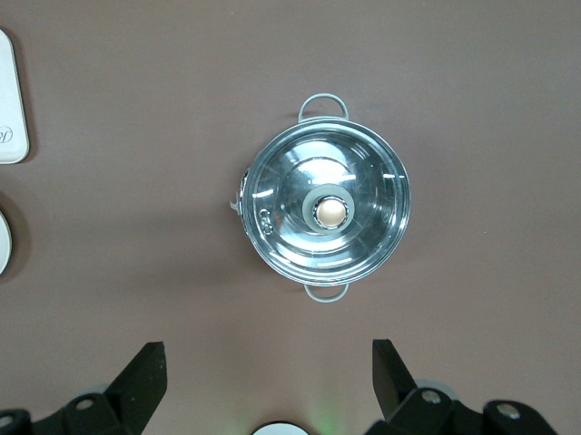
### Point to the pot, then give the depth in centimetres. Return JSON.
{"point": [327, 210], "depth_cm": 45.1}

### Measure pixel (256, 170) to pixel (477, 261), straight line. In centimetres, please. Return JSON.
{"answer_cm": 45.4}

